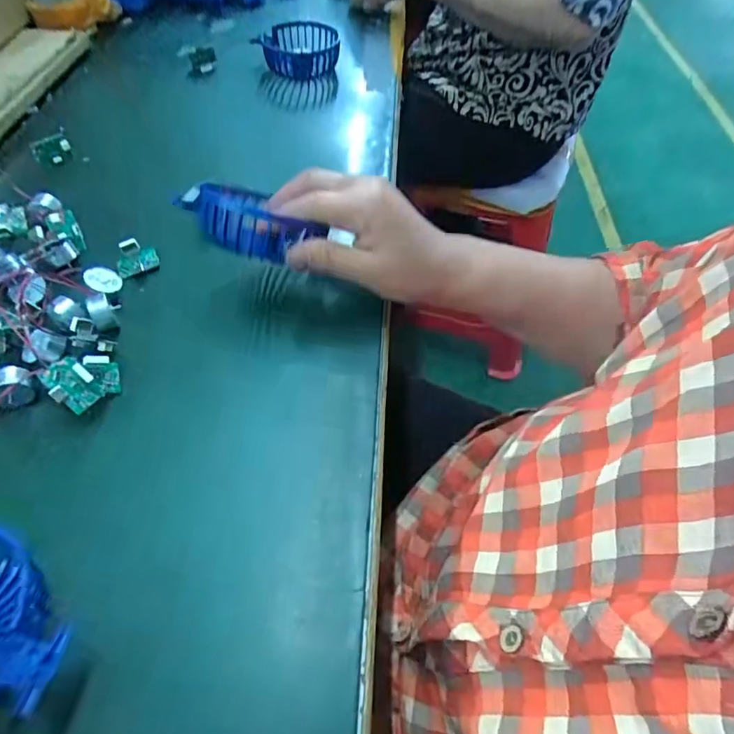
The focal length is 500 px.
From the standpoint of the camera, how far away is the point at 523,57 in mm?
718

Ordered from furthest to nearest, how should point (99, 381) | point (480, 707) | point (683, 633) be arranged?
point (99, 381) → point (480, 707) → point (683, 633)

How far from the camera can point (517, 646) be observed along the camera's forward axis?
244 millimetres

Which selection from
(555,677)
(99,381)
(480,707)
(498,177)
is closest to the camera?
(555,677)

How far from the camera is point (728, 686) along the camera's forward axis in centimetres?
15.6

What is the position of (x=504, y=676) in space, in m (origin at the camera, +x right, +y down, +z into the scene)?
(0.067, 0.151, 0.249)

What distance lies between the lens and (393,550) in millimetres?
377

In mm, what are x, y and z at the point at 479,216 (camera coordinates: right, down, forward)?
(212, -287, 950)

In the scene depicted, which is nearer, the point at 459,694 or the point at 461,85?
the point at 459,694

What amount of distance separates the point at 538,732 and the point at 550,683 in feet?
0.066

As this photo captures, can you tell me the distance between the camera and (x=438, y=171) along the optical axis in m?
0.868

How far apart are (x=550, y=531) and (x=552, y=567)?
0.017 meters

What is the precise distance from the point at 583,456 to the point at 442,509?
0.127 metres

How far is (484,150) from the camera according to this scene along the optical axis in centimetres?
82.8

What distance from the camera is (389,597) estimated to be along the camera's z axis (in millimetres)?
355

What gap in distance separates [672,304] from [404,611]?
25.0 cm

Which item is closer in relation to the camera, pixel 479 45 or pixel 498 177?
pixel 479 45

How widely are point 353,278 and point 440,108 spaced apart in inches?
23.40

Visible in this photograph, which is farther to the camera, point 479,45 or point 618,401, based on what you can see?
point 479,45

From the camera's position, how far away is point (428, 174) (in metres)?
0.874

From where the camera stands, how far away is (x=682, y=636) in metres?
0.173

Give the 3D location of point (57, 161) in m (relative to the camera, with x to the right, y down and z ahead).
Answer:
(-0.289, -0.191, 0.450)

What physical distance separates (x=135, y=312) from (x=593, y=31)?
65.5 centimetres
